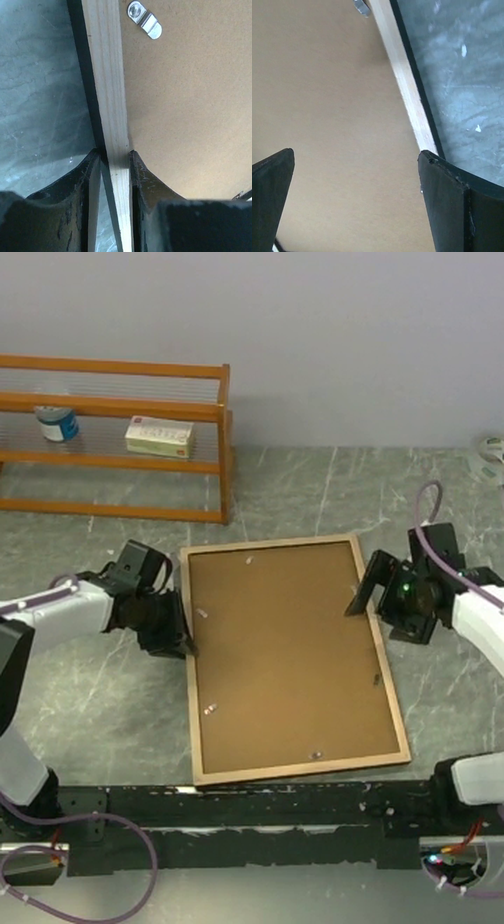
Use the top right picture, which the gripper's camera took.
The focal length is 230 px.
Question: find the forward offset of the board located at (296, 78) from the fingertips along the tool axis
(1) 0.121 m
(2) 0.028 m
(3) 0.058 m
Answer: 1

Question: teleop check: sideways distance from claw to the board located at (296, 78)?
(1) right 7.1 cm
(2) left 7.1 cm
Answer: 2

